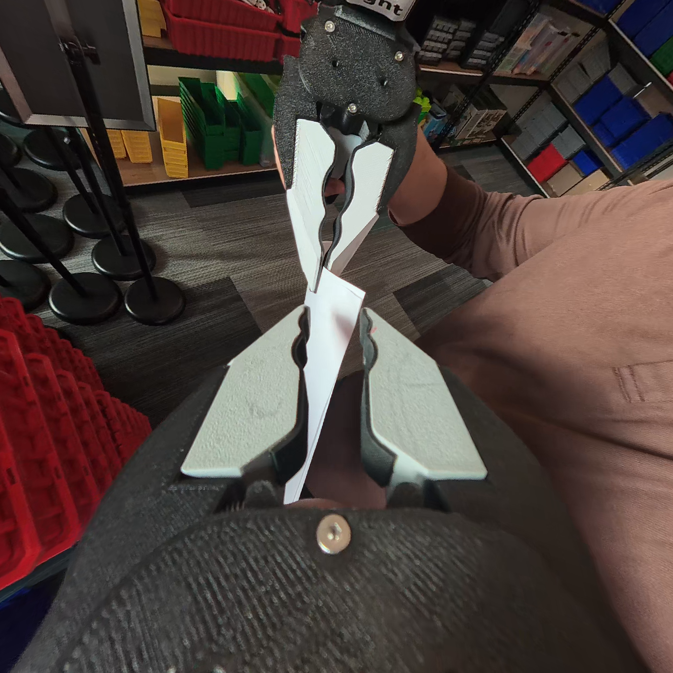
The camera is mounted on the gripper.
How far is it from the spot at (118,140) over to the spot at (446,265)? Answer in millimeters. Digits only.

2123

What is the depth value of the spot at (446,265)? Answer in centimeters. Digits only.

222.6

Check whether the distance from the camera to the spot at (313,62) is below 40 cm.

Yes.

